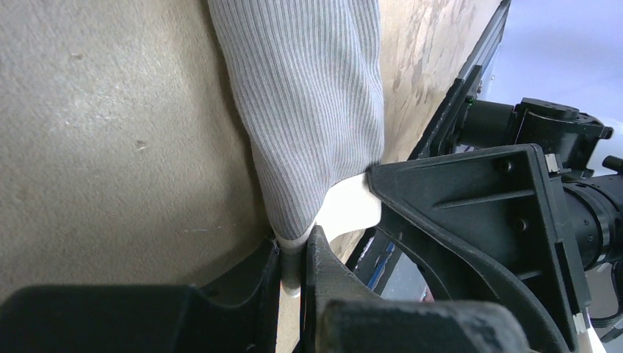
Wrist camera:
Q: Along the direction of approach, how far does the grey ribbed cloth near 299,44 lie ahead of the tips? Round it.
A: 0.02 metres forward.
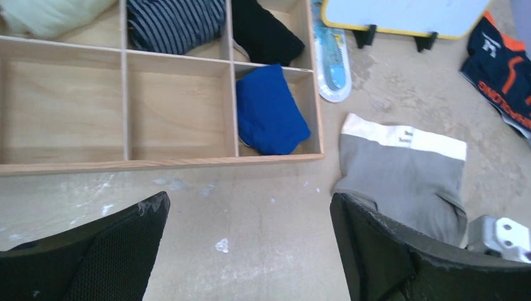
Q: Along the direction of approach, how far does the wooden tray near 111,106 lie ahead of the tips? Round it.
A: 0.15 metres forward.
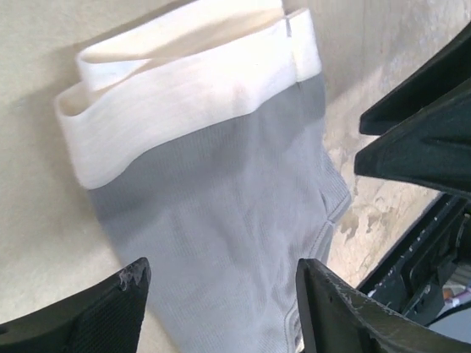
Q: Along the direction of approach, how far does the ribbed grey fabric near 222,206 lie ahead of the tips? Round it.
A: 0.07 metres forward.
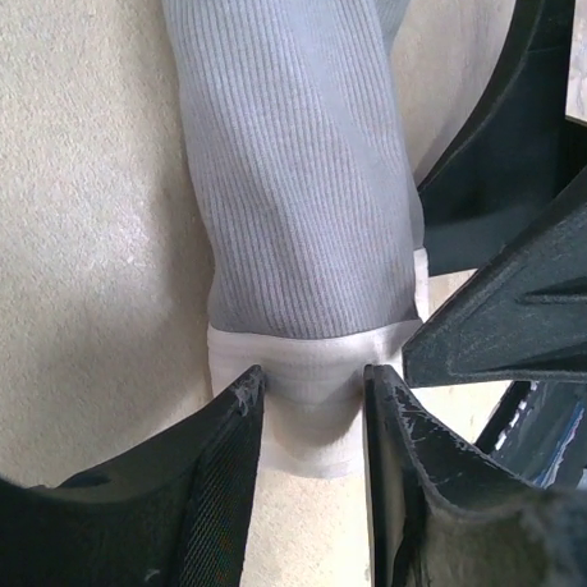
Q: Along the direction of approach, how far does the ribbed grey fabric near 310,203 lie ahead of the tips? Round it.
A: 0.03 metres forward.
